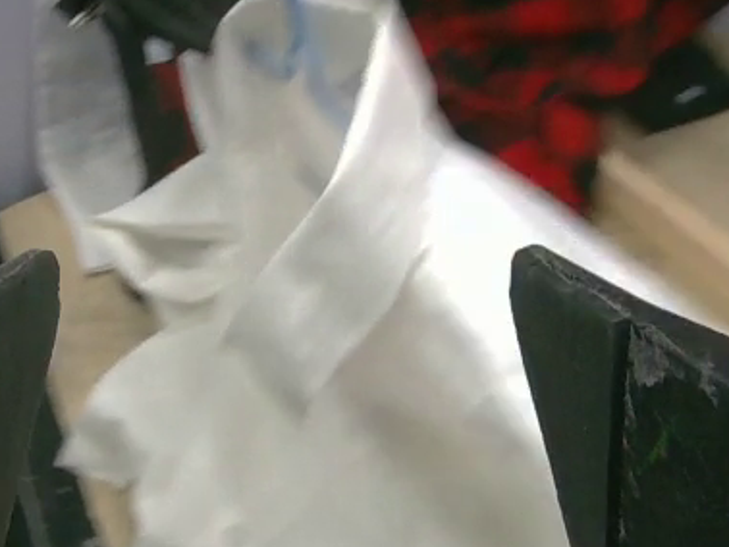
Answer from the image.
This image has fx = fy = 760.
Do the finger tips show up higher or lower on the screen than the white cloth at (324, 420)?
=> higher
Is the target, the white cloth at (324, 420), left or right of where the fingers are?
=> right
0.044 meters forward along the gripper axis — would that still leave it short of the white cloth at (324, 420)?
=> yes
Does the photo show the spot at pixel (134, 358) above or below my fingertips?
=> below
